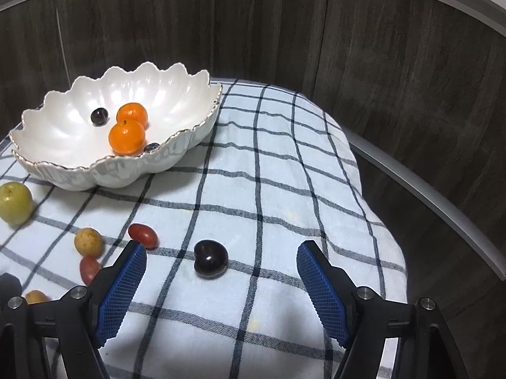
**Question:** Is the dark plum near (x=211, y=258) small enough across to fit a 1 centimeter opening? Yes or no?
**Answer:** no

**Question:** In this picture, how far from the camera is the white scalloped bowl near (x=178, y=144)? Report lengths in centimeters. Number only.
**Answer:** 21.1

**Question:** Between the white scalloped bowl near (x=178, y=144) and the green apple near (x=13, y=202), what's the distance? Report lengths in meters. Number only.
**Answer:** 0.183

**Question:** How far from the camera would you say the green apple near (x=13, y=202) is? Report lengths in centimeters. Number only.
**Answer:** 17.9

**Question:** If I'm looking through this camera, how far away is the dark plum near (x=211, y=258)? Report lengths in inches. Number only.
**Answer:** 6.6

